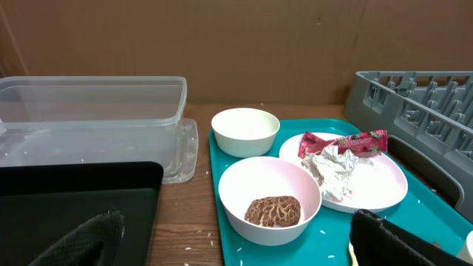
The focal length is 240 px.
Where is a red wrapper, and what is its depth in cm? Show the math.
Pixel: (366, 143)
Edges: (300, 146), (386, 143)
Apparent size = √((386 − 300)² + (146 − 143)²) = 86 px
Actual size ≈ 13.0 cm
Depth = focal length × actual size / apparent size = 240 × 13.0 / 86 = 36.3 cm
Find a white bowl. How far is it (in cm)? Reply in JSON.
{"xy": [260, 177], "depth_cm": 31.9}
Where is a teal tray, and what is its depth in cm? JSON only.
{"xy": [423, 214], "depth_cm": 31.2}
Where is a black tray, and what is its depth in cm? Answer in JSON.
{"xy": [53, 195], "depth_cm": 31.9}
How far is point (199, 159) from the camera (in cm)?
40.1
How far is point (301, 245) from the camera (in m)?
0.27
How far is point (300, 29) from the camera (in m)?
0.54
